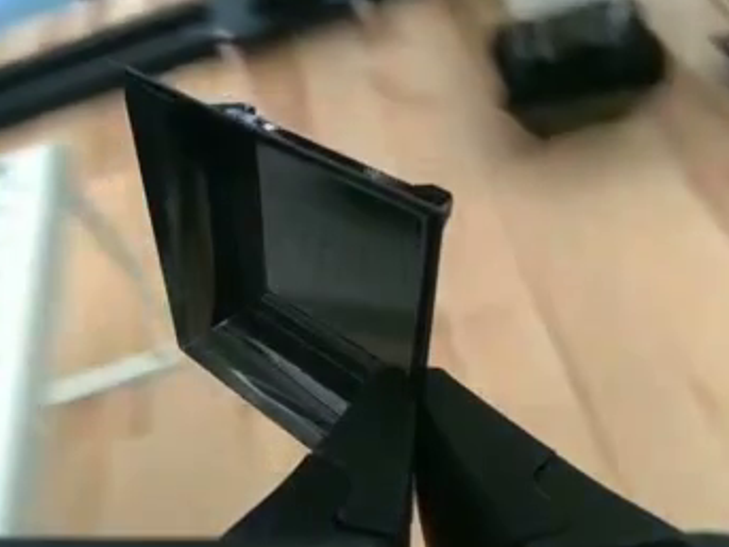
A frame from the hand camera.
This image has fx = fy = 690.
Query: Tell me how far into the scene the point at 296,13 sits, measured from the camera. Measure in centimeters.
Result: 52.1 centimeters, roughly.
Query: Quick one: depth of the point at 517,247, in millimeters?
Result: The depth is 348 millimeters.
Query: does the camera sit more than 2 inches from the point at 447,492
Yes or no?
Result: yes
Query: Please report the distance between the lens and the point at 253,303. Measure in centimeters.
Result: It's about 12.5 centimeters away.
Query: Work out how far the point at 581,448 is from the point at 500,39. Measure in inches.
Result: ~9.6 inches
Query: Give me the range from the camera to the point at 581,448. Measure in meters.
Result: Depth: 0.275 meters.
